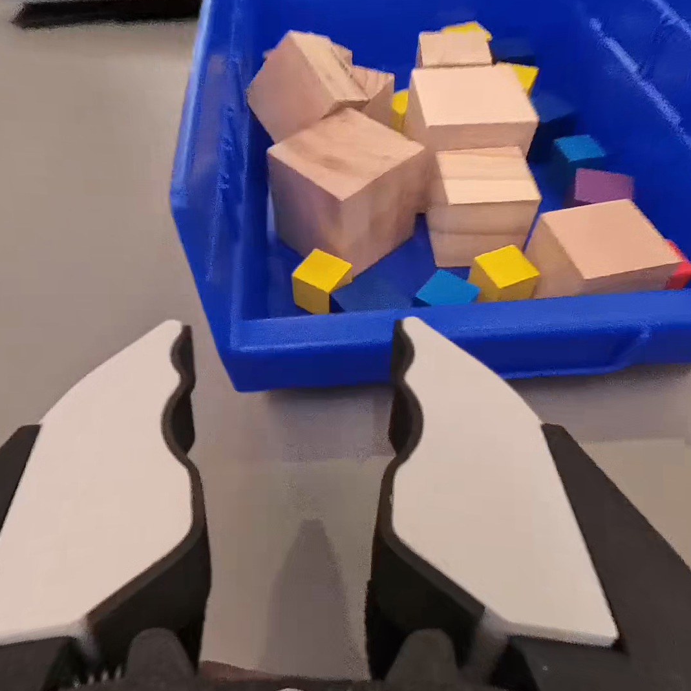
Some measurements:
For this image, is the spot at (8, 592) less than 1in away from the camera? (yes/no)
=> No
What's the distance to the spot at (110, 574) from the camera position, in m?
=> 0.063m
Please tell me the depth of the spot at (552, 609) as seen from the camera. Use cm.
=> 6.4cm
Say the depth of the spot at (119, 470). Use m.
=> 0.078m
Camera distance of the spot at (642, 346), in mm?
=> 188mm
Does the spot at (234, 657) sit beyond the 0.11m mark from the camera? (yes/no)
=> Yes
